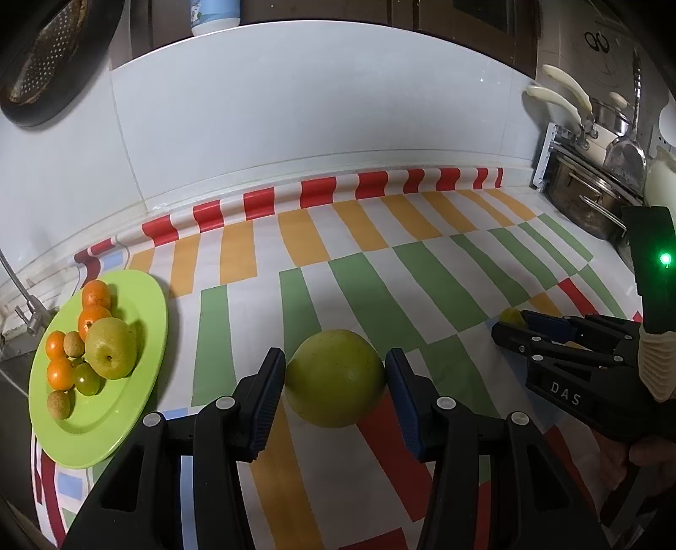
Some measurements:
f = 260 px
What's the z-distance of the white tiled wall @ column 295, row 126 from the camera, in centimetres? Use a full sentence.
The z-distance from the camera to the white tiled wall @ column 295, row 126 is 26.8 centimetres.
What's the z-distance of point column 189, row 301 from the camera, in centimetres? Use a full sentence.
The z-distance from the camera to point column 189, row 301 is 21.8 centimetres.
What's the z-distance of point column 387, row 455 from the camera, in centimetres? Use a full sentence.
The z-distance from the camera to point column 387, row 455 is 13.0 centimetres.
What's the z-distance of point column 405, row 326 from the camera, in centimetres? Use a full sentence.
The z-distance from the camera to point column 405, row 326 is 19.7 centimetres.
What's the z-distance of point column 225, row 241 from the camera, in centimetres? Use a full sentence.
The z-distance from the camera to point column 225, row 241 is 28.1 centimetres.
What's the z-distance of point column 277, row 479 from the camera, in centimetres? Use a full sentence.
The z-distance from the camera to point column 277, row 479 is 12.0 centimetres.
